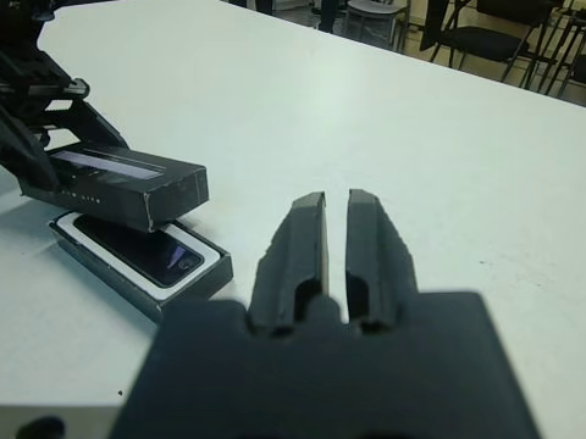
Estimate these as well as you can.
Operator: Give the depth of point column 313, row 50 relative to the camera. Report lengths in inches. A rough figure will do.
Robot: ~24 in
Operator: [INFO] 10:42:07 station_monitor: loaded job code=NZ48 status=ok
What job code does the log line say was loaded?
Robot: NZ48
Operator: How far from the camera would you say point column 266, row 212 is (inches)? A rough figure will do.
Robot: ~11 in
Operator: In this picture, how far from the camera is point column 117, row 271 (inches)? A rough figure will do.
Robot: ~8 in
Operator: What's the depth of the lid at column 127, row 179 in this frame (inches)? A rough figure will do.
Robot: ~9 in
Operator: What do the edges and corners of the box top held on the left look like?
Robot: Worn, with pale scuffs
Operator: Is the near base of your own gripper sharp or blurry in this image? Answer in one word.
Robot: Blurry
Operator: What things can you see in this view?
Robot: There is a white table, a small black box with a phone in it, its top held by a dark robot gripper, your own gripper fingers, and some chairs in the background.
